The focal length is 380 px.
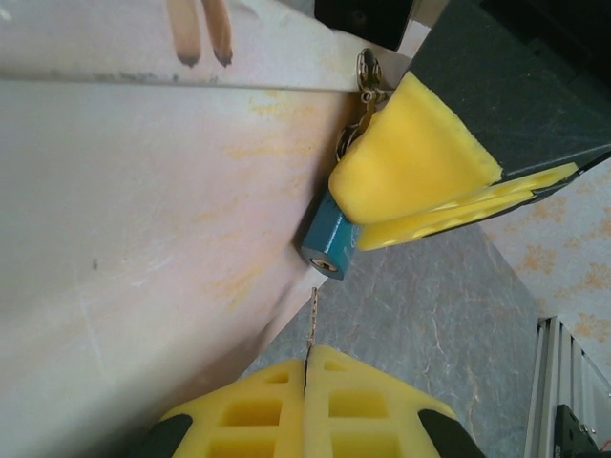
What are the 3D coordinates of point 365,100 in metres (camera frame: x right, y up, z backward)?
(0.017, 0.035, -0.101)

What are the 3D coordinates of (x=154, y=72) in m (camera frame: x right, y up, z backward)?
(-0.017, 0.018, -0.043)

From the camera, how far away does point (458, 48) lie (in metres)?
0.098

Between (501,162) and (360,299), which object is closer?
(501,162)

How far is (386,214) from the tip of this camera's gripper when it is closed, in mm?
45

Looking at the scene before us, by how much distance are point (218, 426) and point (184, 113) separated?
4.9 centimetres

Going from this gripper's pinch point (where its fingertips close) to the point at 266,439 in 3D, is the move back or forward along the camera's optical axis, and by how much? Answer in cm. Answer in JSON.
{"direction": "back", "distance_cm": 3.5}

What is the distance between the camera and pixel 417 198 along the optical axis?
9.6cm

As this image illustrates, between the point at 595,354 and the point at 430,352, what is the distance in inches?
18.83

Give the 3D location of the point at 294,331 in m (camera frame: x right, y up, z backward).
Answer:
(-0.005, -0.076, -0.282)

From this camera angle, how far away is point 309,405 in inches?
2.60

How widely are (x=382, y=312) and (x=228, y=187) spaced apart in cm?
31.9

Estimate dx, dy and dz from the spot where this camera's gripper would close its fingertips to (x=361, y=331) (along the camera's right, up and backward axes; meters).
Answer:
(0.052, -0.054, -0.234)

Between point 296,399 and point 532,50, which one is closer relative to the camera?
point 296,399

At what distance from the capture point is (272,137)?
7.2cm

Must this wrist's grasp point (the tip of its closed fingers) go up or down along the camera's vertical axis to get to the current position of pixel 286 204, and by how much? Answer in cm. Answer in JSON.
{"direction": "up", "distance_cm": 4.1}

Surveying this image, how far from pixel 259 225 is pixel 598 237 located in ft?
2.309

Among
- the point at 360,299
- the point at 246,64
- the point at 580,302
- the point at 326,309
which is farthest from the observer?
the point at 580,302

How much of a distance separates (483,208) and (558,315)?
0.688 m

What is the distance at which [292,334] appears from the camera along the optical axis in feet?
0.917

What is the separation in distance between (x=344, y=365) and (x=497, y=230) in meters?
0.687

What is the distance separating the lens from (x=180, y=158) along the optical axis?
2.07 inches

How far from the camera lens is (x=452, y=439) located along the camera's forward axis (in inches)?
2.17

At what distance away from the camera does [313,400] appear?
67 mm

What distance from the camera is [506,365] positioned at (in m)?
0.459

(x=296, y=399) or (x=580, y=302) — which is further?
(x=580, y=302)

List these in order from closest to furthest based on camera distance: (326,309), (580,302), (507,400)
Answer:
(326,309) → (507,400) → (580,302)
